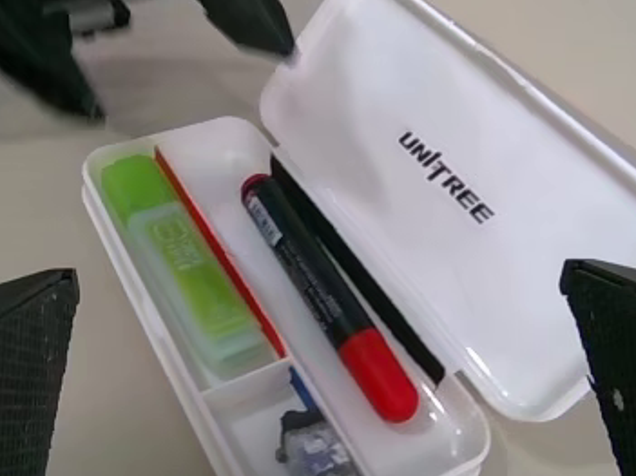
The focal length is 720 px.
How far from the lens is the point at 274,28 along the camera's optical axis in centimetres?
28.3

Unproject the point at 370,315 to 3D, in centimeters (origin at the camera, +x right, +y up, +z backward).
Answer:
(2.0, -3.0, -28.4)

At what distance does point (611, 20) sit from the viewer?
50.3 cm

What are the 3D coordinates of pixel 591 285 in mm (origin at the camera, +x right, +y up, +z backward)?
(36, -6, -98)

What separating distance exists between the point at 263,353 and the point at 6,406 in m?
0.200

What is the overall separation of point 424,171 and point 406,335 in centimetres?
6.5

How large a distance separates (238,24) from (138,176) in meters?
0.077

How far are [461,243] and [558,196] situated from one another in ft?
0.133

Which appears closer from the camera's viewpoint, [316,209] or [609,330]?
[609,330]

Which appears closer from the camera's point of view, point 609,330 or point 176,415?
point 609,330

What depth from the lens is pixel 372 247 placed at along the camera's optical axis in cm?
29.8

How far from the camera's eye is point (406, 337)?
0.273 metres

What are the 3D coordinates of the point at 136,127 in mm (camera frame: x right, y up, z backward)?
(-92, 56, -356)

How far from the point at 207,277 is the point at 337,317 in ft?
0.178

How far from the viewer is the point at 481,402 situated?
0.912ft

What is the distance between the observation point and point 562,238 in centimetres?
24.6

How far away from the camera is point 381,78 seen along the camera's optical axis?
0.295m

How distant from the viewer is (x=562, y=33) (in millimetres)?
482

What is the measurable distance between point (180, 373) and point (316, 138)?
123 mm

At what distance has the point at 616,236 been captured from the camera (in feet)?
0.764
